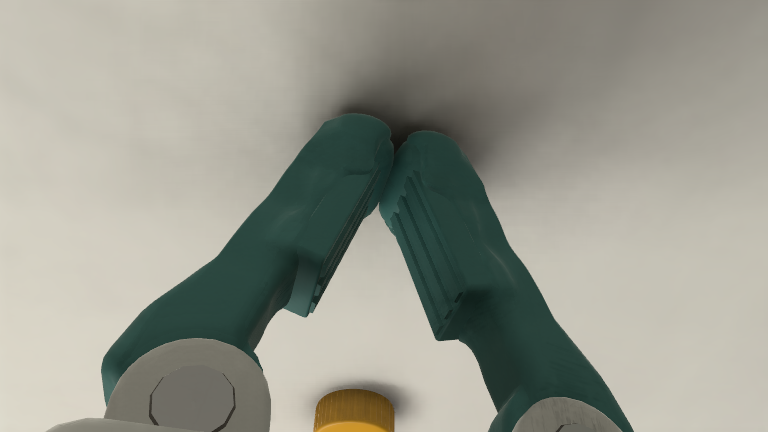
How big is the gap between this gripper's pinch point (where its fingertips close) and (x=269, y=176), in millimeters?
27

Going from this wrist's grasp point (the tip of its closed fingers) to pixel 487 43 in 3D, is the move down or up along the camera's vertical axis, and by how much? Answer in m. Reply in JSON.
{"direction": "up", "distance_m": 0.021}

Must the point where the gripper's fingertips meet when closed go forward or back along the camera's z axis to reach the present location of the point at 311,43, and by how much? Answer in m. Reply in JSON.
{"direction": "back", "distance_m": 0.018}

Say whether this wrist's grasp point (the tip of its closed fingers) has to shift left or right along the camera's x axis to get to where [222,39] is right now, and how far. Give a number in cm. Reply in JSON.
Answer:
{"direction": "left", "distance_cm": 3.1}

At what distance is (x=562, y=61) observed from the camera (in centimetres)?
10.7

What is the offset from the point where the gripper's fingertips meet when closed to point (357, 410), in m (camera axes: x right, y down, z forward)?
(-0.009, 0.077, 0.059)

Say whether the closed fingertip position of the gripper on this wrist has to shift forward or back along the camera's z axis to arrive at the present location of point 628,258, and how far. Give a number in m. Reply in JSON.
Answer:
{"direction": "forward", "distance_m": 0.020}

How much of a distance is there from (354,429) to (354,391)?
1.2 cm

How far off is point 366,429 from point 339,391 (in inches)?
0.61

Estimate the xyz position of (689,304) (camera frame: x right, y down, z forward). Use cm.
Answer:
(8.7, 2.5, 15.5)

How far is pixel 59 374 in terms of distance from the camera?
18.4 cm

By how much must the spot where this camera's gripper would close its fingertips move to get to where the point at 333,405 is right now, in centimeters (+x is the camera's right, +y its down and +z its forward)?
(-1.8, 7.6, 6.2)

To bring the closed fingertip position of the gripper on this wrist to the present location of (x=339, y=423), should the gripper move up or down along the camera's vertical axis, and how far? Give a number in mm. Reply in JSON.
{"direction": "down", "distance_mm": 80}

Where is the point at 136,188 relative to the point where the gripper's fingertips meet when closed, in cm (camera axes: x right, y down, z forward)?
(-5.9, 0.6, 0.7)

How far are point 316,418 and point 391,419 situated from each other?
0.084ft

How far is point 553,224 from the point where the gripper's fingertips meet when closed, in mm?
46

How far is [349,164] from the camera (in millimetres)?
102

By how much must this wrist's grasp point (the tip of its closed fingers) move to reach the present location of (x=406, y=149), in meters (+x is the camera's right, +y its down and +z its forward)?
(0.004, -0.001, -0.011)

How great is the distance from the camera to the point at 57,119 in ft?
0.383

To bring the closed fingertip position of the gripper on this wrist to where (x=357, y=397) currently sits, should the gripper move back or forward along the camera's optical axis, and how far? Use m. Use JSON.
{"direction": "forward", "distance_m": 0.062}
